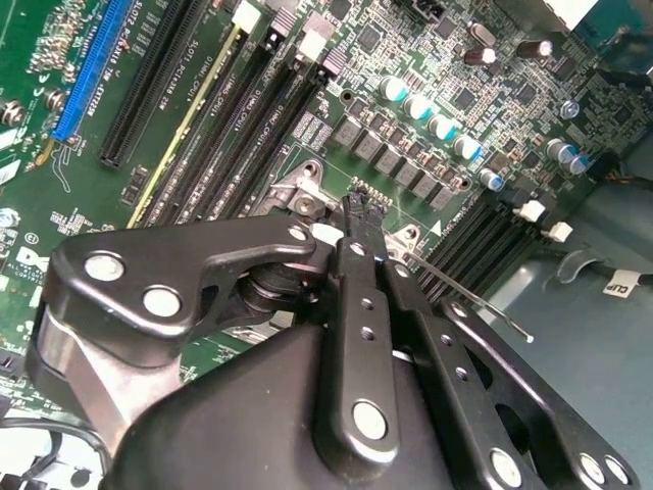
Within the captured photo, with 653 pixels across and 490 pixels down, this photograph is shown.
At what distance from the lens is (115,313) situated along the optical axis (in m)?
0.064

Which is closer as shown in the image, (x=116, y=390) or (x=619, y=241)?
(x=116, y=390)

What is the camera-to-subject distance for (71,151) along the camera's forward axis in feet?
0.503

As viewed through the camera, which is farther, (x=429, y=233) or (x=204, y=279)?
(x=429, y=233)

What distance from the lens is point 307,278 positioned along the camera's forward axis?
115 mm

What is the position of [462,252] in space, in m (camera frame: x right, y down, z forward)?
(0.066, 0.005, 0.194)

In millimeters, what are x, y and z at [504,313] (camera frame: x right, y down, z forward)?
(92, 37, 207)

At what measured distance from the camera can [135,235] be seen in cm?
8.1

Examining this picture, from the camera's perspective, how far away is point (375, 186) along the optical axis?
175mm

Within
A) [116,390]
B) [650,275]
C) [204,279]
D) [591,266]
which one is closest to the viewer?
[116,390]

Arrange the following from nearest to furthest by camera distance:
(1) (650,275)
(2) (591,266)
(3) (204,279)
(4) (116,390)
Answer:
(4) (116,390) < (3) (204,279) < (1) (650,275) < (2) (591,266)

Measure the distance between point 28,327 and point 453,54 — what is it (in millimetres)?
221

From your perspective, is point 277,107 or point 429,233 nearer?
point 277,107

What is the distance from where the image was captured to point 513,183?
6.91 inches

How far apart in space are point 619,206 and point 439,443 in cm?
15.9

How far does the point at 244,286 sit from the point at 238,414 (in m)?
0.053

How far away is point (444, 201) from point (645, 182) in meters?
0.079

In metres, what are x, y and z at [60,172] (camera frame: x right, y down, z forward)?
(-0.103, -0.027, 0.156)

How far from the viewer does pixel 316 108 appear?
15.7 cm

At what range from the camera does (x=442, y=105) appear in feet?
0.533

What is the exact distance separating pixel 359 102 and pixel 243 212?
6.6 cm

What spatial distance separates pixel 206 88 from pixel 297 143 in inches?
1.55

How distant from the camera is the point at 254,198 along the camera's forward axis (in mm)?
170
